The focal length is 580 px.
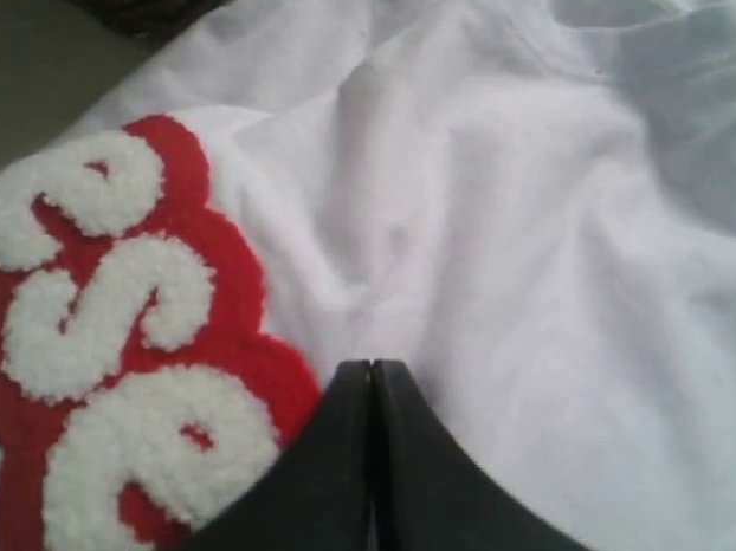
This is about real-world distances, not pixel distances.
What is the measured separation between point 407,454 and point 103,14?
0.212 meters

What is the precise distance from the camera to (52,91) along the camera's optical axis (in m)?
0.219

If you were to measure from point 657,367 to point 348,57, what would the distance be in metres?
0.148

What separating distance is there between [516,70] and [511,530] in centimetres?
17.2

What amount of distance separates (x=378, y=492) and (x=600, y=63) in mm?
168

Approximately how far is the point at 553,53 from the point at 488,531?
18.0cm

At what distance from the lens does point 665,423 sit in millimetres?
157

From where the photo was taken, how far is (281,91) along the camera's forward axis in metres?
0.210

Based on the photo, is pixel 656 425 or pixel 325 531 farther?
pixel 656 425

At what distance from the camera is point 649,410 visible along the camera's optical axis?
0.158m

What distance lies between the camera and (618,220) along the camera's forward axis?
0.586 feet

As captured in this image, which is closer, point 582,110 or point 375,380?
point 375,380

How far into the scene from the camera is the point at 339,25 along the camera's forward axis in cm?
22.2

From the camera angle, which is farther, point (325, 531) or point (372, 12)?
point (372, 12)

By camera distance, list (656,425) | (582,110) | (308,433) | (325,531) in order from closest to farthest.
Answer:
(325,531) < (308,433) < (656,425) < (582,110)

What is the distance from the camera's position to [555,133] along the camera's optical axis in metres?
0.188

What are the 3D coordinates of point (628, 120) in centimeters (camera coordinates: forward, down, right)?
(19.3, -5.2, 8.7)

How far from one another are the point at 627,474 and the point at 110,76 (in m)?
0.219

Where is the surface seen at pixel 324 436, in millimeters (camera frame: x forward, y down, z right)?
(87, 24, -6)

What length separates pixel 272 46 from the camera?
0.714 feet

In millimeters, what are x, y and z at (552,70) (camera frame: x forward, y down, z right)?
(200, -71, 64)

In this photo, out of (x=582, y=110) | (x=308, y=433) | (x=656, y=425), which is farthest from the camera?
(x=582, y=110)

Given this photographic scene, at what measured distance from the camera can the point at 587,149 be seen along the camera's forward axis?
7.41 inches
